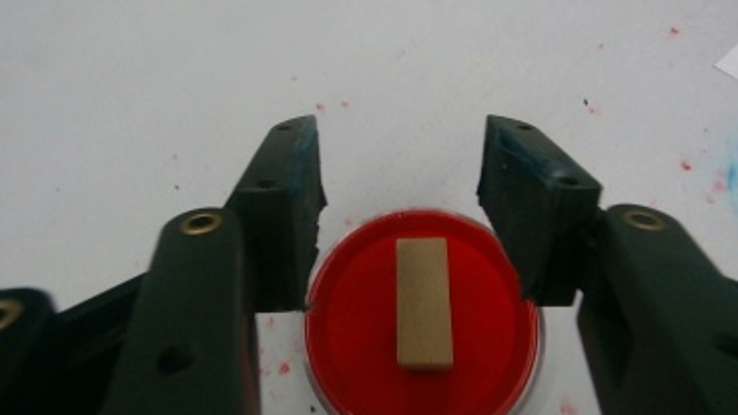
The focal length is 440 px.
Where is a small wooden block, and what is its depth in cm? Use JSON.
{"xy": [424, 325], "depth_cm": 12.7}
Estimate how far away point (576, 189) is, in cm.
7.6
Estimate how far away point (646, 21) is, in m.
0.204
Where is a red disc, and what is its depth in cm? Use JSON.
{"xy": [372, 389], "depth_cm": 13.5}
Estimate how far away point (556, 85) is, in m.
0.194
